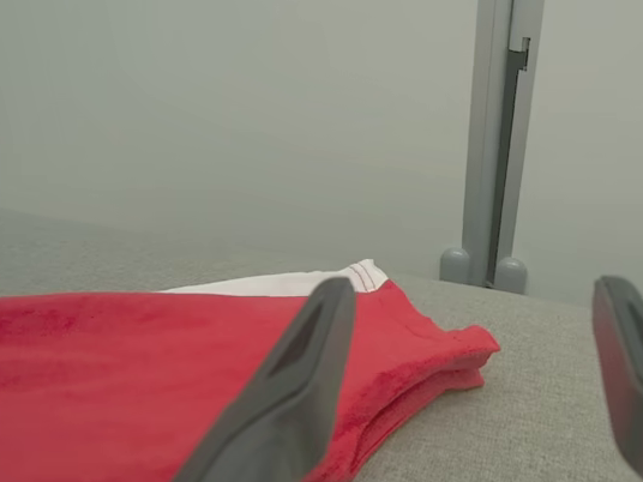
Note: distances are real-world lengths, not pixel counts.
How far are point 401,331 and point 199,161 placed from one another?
583 mm

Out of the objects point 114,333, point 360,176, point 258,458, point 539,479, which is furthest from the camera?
point 360,176

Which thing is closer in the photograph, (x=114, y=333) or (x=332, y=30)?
(x=114, y=333)

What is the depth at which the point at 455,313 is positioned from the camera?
37.1 cm

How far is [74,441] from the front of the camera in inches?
9.32

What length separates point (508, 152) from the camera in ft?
2.220

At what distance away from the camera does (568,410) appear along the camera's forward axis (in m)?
0.271

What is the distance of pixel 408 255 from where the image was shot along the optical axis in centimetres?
77.2

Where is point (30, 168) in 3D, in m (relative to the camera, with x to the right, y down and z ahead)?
(-0.415, -0.106, 0.979)

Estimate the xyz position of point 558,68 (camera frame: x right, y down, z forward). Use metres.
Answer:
(0.250, -0.186, 0.600)

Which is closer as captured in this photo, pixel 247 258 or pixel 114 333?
pixel 114 333

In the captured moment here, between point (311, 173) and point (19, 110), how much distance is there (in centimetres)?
44.1

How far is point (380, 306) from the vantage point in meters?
0.359

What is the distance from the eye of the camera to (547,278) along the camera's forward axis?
69.9 centimetres

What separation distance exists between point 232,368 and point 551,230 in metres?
0.501

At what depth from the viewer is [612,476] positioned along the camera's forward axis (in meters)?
0.230

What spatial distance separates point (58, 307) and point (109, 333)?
2.5cm

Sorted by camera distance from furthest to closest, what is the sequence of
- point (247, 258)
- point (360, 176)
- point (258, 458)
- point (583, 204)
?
point (360, 176)
point (583, 204)
point (247, 258)
point (258, 458)

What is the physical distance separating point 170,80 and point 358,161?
0.262 m

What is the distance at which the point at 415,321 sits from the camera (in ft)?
1.074

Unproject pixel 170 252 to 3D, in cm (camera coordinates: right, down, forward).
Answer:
(-10.8, 0.9, 47.6)

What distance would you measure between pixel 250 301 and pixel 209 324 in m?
0.031

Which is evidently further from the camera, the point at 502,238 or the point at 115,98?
the point at 115,98
